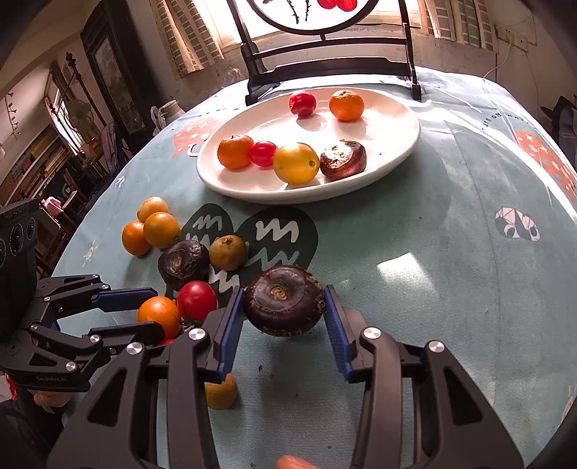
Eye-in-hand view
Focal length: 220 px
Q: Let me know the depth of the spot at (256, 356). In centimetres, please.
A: ~12.4 centimetres.
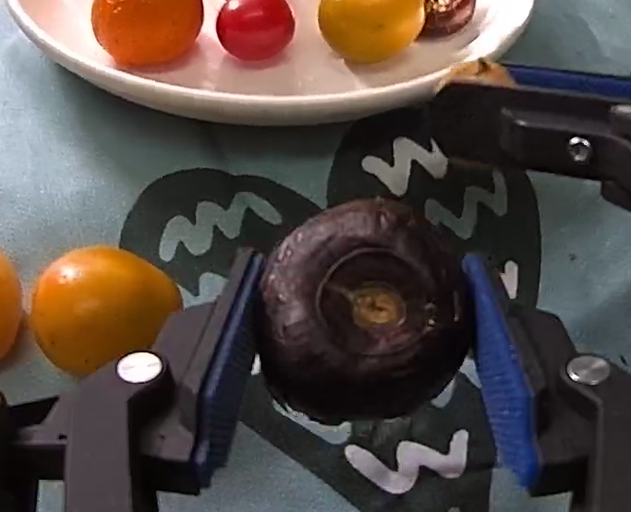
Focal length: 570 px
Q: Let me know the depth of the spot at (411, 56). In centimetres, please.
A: ~22.1 centimetres.
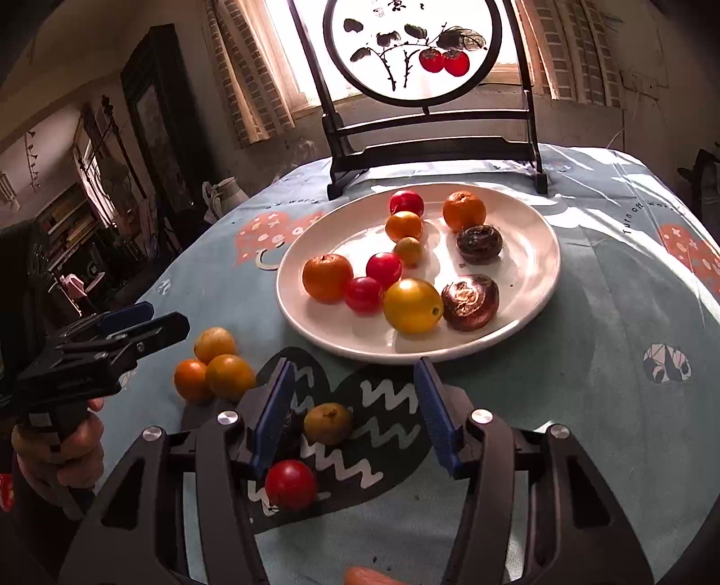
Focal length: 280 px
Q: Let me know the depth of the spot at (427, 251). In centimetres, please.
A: ~26.1 centimetres.
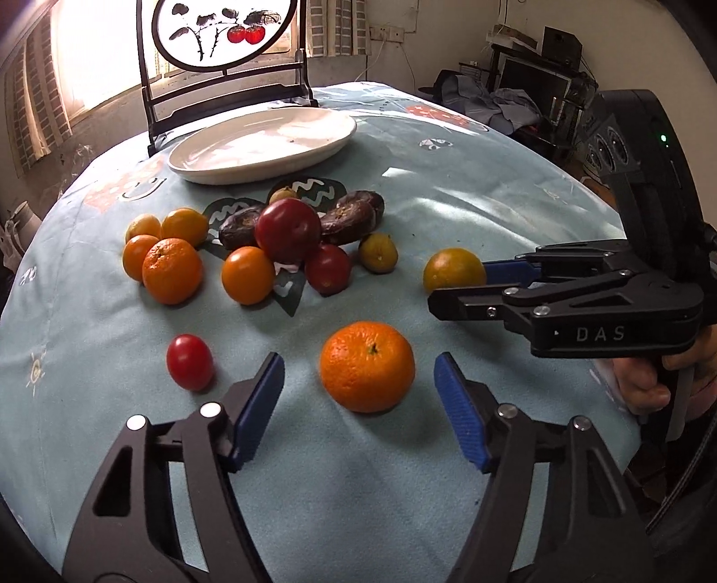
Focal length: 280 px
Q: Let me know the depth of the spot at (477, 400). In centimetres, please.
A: ~7.6 centimetres.
